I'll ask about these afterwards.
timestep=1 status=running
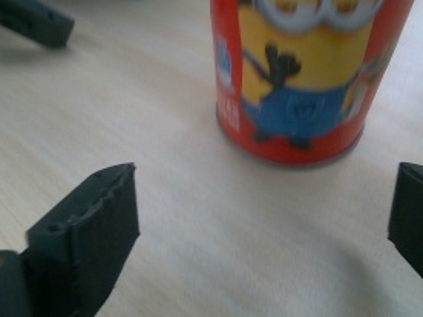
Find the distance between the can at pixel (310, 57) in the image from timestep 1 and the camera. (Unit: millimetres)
Depth: 97 millimeters.
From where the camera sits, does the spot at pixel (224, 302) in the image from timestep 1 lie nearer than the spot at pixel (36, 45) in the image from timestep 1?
yes
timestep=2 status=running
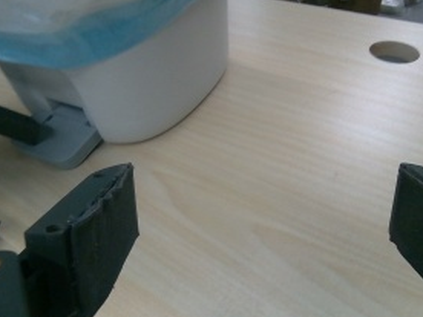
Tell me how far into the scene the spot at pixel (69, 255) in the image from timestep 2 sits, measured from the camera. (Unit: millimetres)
Around 66 millimeters.
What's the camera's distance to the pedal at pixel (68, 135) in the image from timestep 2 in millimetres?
About 268 millimeters from the camera.
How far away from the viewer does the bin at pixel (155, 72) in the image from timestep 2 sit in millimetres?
I'd estimate 234 millimeters.
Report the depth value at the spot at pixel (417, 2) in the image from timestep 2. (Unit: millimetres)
The camera is 1760 millimeters from the spot at pixel (417, 2) in the image from timestep 2.
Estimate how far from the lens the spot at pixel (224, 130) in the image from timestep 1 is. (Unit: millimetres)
The camera is 157 millimeters from the spot at pixel (224, 130) in the image from timestep 1.
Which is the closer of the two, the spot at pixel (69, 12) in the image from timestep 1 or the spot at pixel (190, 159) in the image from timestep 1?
The spot at pixel (190, 159) in the image from timestep 1 is nearer.
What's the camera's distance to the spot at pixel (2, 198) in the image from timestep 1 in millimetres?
143 millimeters.
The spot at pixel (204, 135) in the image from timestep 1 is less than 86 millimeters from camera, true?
no
